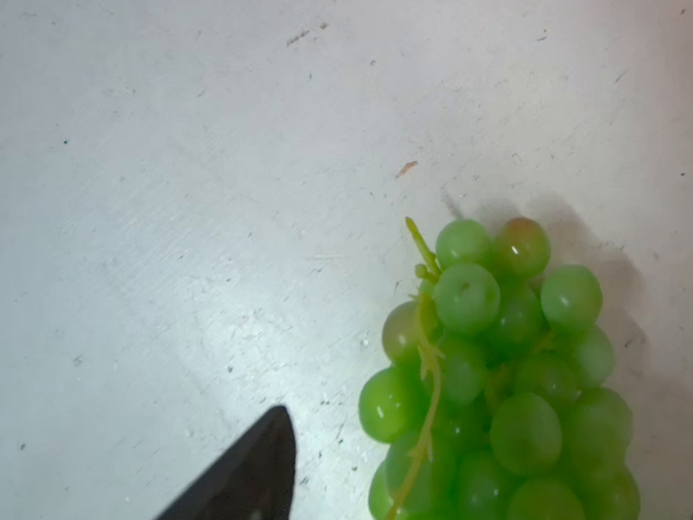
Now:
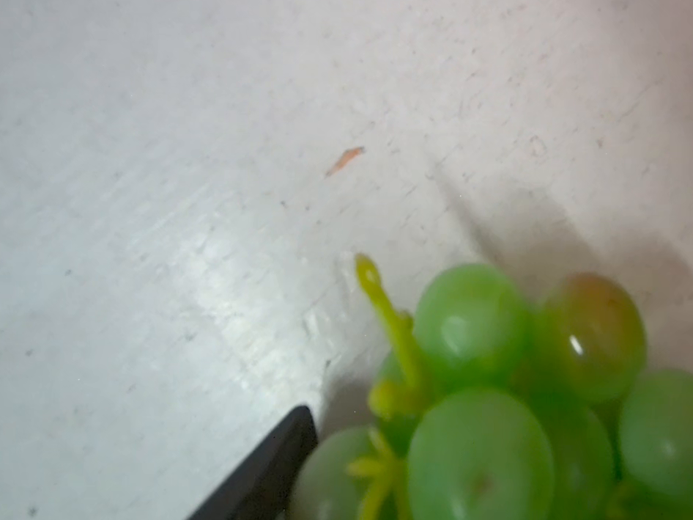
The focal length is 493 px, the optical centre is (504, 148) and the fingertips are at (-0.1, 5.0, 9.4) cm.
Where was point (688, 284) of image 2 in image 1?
[604, 237]
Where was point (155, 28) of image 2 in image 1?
[298, 96]
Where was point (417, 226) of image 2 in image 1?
[447, 205]
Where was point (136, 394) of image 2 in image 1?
[289, 301]
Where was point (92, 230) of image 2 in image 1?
[264, 210]
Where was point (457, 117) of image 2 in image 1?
[470, 143]
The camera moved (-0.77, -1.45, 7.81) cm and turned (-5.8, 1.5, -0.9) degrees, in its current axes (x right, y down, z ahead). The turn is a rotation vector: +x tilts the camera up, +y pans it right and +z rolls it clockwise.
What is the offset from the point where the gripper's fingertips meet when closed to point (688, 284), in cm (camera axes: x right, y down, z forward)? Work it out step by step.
In image 1: (604, 237)
Lens distortion: small
Without the rotation = (604, 237) rotated by (5.8, -1.5, 0.9) degrees = (588, 187)
Disparity in x = 588 - 688 = -100 px
Pixels from centre = 588 - 504 = 84 px
Depth = (focal length × move right - pixels from centre × move ahead) / disparity = (493 × (-0.77) - 84 × 7.81) / (-100) = (-379.61 - 656.04) / (-100) = -1035.65 / (-100) = 10.4 cm
Right of the camera ≈ 3.9 cm
Down from the camera ≈ 2.7 cm
Offset = (right, down, depth) - fingertips = (3.9, 2.7, 10.4) - (-0.1, 5.0, 9.4) = (4.0, -2.3, 1.0) cm
Between the fingers? no
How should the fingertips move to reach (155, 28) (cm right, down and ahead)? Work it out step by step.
In image 1: (298, 96)
Lens distortion: small
Without the rotation = (298, 96) rotated by (5.8, -1.5, 0.9) degrees = (280, 40)
Disparity in x = 280 - 155 = 125 px
Pixels from centre = 280 - 504 = -224 px
Depth = (focal length × move right - pixels from centre × move ahead) / disparity = (493 × (-0.77) - (-224) × 7.81) / 125 = (-379.61 - (-1749.44)) / 125 = 1369.83 / 125 = 11.0 cm
Right of the camera ≈ -7.8 cm
Down from the camera ≈ -2.5 cm
Offset = (right, down, depth) - fingertips = (-7.8, -2.5, 11.0) - (-0.1, 5.0, 9.4) = (-7.7, -7.5, 1.6) cm
Between the fingers? no
